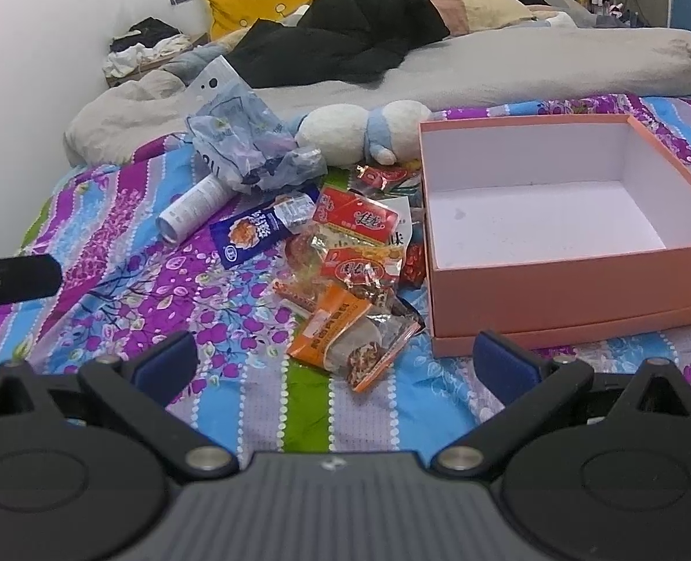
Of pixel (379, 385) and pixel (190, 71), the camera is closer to pixel (379, 385).
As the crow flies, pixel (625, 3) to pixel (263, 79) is 81in.
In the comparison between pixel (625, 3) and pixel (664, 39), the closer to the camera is pixel (664, 39).
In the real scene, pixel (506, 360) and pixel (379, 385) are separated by 12in, point to point.
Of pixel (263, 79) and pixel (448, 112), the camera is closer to pixel (448, 112).
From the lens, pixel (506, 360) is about 4in away.
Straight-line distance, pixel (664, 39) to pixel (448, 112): 30in.
